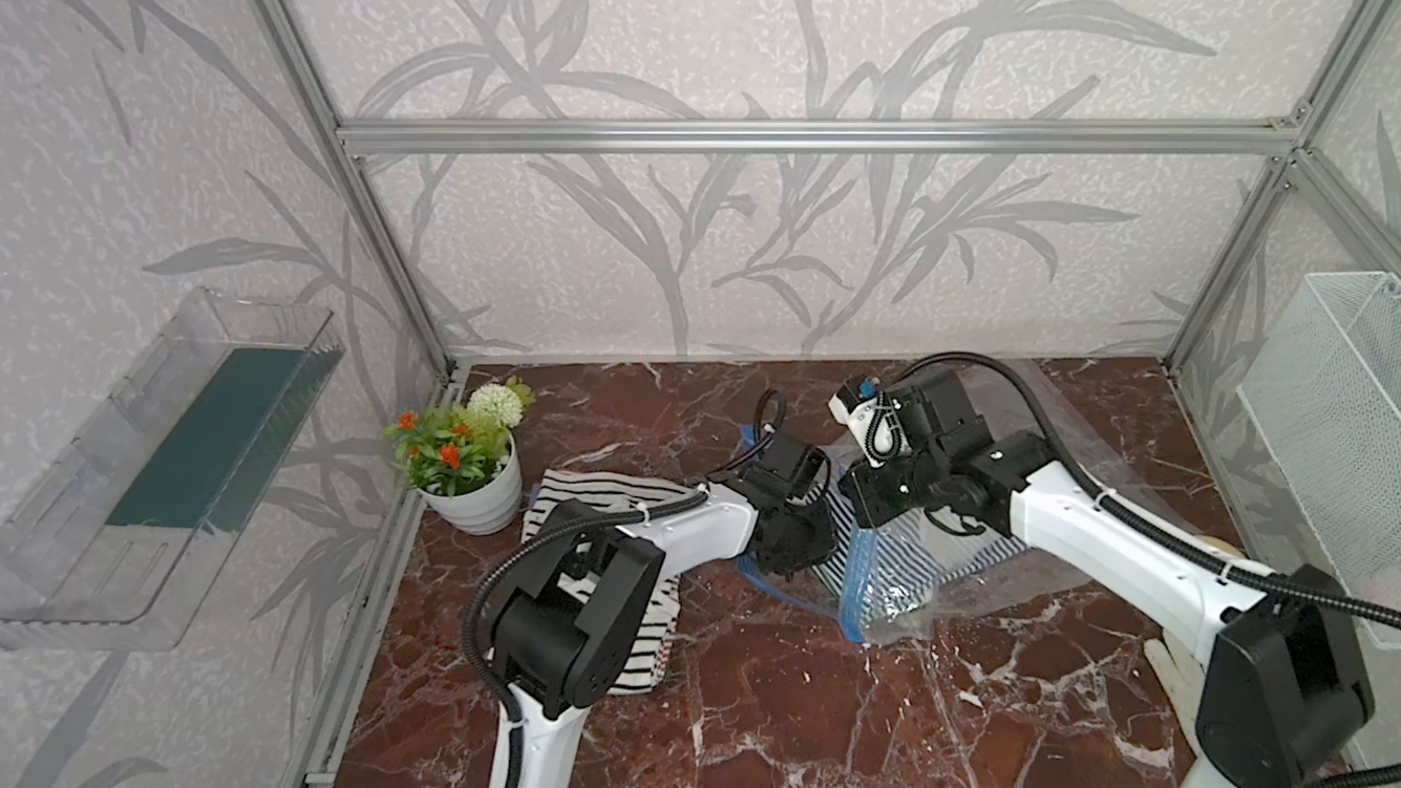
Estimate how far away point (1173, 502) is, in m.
1.061
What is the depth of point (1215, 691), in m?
0.479
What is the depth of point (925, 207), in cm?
107.0
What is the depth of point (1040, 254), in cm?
113.2
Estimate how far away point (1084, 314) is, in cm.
122.1
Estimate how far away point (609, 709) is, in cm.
88.6
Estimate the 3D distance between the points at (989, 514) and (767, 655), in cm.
39.8
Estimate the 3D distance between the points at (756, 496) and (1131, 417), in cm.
70.0
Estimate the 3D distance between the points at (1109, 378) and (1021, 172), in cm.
38.0
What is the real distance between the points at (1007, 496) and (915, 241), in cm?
60.4
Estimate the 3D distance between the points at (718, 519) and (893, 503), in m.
0.183
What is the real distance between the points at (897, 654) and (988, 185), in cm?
63.0
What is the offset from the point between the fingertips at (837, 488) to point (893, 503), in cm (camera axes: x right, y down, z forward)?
4.7, 0.7, -10.6
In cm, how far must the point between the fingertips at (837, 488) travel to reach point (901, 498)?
13.4
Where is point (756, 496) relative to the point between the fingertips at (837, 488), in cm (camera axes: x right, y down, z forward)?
-8.9, -0.1, -11.6
